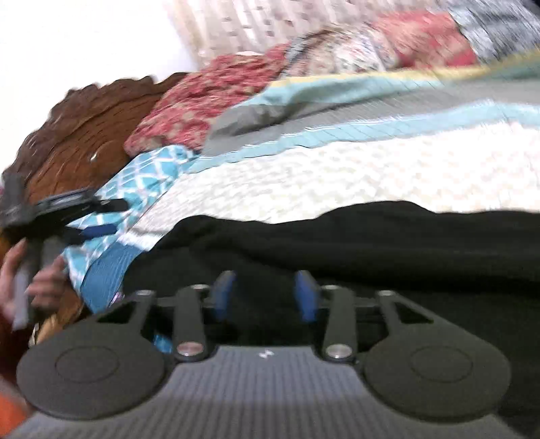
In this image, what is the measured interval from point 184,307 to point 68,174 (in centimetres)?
100.4

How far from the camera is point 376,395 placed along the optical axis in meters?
0.039

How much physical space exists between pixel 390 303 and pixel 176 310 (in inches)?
2.89

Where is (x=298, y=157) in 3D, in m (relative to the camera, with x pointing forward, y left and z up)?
(0.503, -0.068, 0.117)

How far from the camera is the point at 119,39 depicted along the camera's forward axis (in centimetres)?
98.2

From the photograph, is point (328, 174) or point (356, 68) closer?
point (328, 174)

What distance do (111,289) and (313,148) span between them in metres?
0.525

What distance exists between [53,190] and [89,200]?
737 mm

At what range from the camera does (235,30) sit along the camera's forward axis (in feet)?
3.815

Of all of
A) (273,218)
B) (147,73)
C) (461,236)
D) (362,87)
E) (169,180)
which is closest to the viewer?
(461,236)

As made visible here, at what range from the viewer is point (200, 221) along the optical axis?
1.210 feet

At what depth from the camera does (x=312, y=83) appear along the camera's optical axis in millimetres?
625

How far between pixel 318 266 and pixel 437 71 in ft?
1.824

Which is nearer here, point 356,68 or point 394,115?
point 394,115

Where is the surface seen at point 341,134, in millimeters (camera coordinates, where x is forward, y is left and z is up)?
(494, -161, 171)

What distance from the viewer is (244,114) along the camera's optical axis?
2.699 ft

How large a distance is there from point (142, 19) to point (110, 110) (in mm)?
751

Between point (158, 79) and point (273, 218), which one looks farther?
point (158, 79)

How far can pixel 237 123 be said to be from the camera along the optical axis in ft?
2.750

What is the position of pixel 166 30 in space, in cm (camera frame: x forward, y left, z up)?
(118.8, 62.5, 117.9)

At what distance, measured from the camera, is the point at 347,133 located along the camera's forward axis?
0.482 meters

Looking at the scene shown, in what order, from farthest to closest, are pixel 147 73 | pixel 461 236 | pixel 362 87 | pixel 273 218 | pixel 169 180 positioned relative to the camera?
1. pixel 147 73
2. pixel 169 180
3. pixel 362 87
4. pixel 273 218
5. pixel 461 236

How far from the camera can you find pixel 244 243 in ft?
0.958
